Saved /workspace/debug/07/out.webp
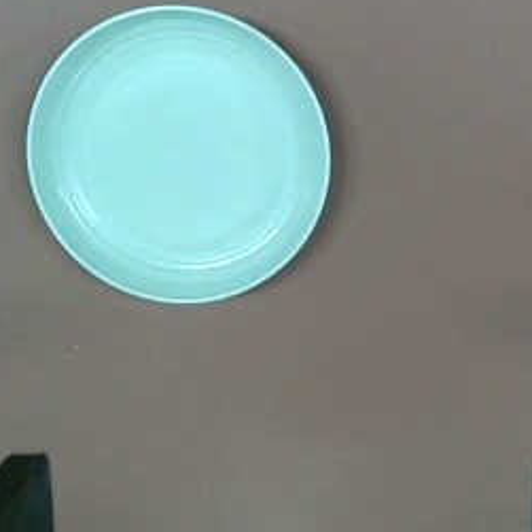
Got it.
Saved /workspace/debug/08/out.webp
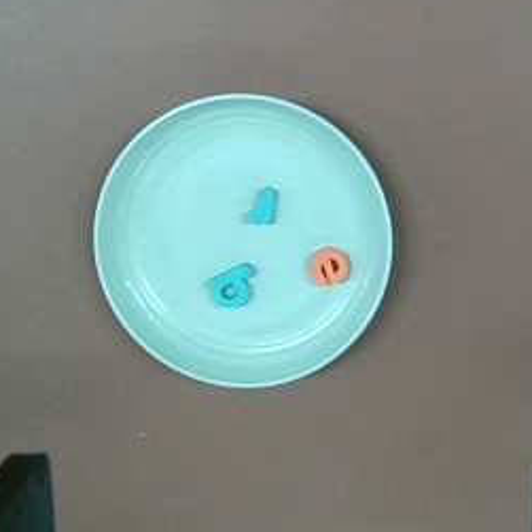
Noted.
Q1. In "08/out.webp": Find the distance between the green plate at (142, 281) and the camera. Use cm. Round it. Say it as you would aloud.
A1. fifty-six centimetres

